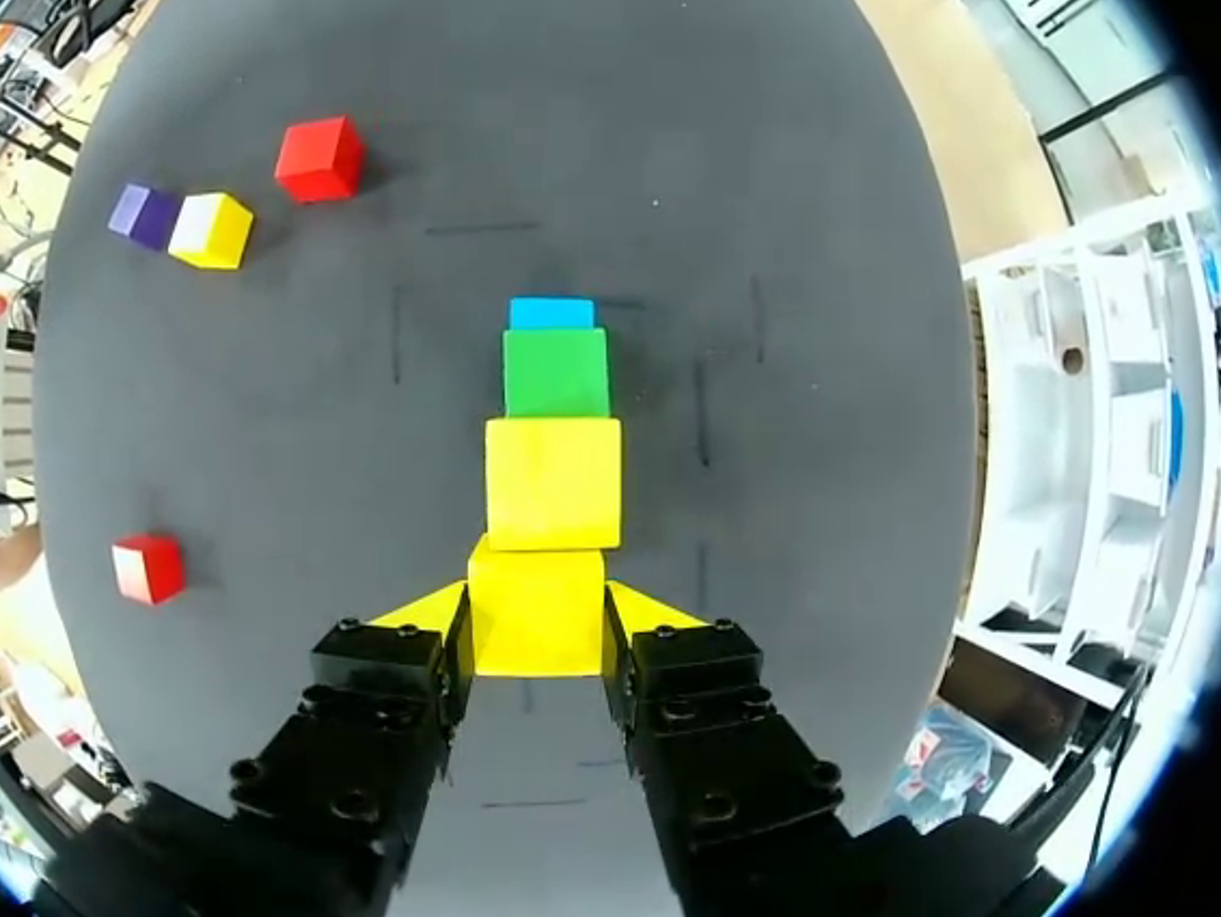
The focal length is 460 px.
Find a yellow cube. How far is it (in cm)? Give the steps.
Position in the image: (551, 469)
Opposite edges: (486, 483), (620, 483)
Size in the image = 620 - 486 = 134 px
Actual size ~ 3.0 cm
Distance from the camera = focal length * actual size / size in the image = 460 * 3.0 / 134 = 10.3 cm
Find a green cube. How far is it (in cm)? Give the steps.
Position in the image: (555, 367)
Opposite edges: (506, 374), (607, 371)
Size in the image = sqrt((607 - 506)**2 + (374 - 371)**2) = 101 px
Actual size ~ 2.9 cm
Distance from the camera = focal length * actual size / size in the image = 460 * 2.9 / 101 = 13.2 cm
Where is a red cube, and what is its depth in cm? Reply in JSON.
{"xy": [320, 152], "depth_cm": 15.3}
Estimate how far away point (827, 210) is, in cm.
19.4
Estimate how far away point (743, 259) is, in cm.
19.2
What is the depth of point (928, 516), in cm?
20.1
